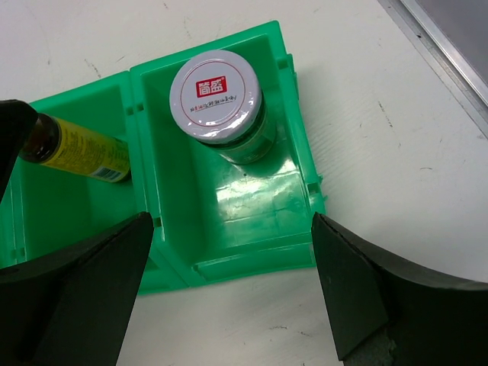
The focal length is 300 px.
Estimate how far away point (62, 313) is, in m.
0.077
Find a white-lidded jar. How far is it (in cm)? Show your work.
Pixel: (217, 103)
Edge pixels: (178, 126), (263, 93)
Span in pixels = sqrt((263 - 178)**2 + (126 - 93)**2) = 91 px
Real span ~ 5.9 cm
Depth = focal length * real span / span in pixels = 300 * 5.9 / 91 = 19.5 cm
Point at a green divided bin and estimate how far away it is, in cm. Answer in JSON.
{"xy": [231, 221], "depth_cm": 28.0}
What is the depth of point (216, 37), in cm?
30.6
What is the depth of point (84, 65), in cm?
33.8
